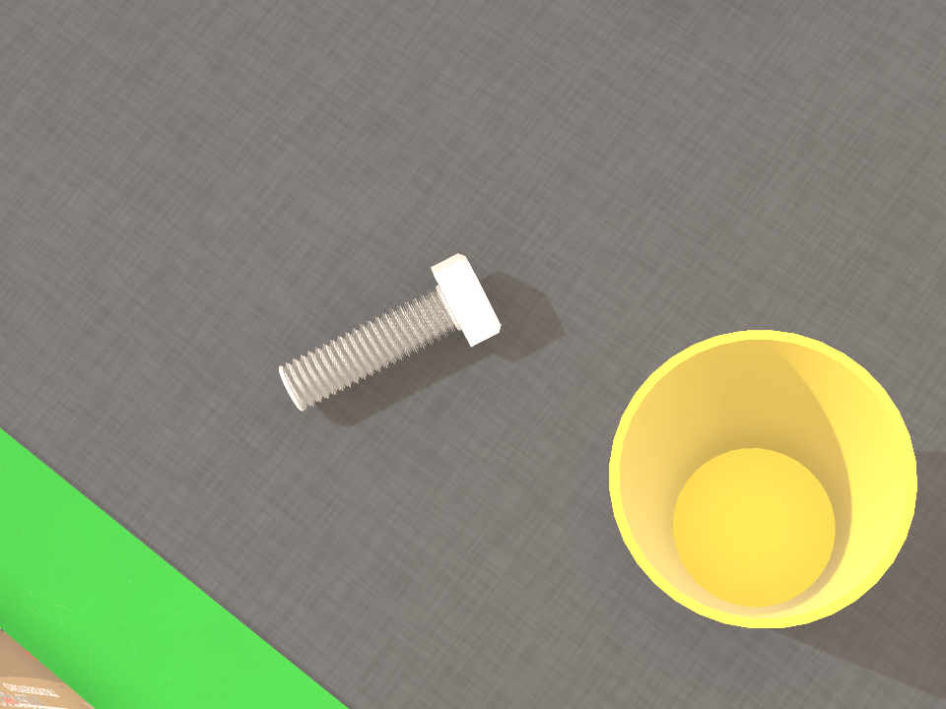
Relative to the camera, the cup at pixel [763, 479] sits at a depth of 577 mm.
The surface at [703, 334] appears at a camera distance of 598 mm.
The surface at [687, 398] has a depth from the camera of 518 mm.
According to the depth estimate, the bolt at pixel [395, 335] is 592 mm from the camera.
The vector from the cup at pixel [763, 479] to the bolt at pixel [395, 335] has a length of 146 mm.
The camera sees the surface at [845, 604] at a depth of 463 mm.
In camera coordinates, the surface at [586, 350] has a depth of 604 mm.
